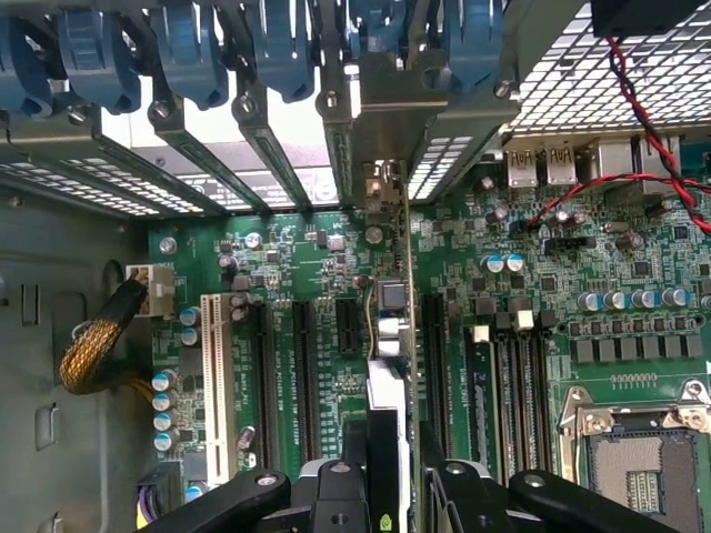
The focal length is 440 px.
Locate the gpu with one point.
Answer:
[386,383]

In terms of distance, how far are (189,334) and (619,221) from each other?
0.21 meters

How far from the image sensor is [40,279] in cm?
15.1

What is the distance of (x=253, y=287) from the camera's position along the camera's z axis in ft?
0.70

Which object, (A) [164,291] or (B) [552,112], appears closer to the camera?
(B) [552,112]

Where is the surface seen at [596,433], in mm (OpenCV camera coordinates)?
(114, 77, 205)

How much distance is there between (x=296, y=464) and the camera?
208 mm

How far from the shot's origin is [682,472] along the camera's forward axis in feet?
0.67

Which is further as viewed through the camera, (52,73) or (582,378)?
(582,378)

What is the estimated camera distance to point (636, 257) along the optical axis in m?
0.21

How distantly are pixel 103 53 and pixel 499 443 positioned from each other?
211mm

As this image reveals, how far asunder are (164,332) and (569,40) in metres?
0.20

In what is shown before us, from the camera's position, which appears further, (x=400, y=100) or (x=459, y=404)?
(x=459, y=404)

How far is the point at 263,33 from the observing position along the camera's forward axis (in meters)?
0.09

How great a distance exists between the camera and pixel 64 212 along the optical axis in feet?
0.54

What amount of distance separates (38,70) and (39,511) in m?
0.14

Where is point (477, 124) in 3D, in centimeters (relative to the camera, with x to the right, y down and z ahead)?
(3.1, -3.7, 11.0)

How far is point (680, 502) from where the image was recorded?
0.20 metres
